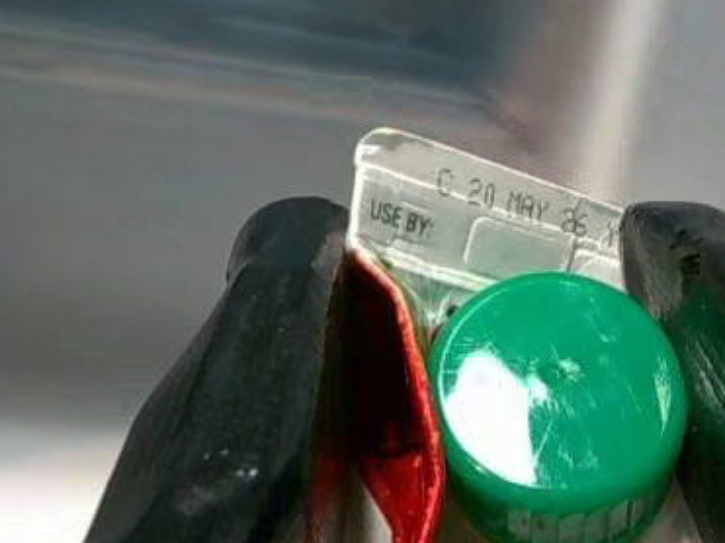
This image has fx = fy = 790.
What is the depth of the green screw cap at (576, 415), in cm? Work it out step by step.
Actual span ≈ 2.3 cm
Edge pixels: (445, 442), (684, 394)
Span in pixels = √((684 − 445)² + (442 − 394)²) = 244 px
Depth = focal length × actual span ÷ span in pixels = 790 × 2.3 ÷ 244 = 7.4 cm
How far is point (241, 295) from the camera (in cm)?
6.9
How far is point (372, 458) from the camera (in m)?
0.075
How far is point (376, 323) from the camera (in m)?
0.080
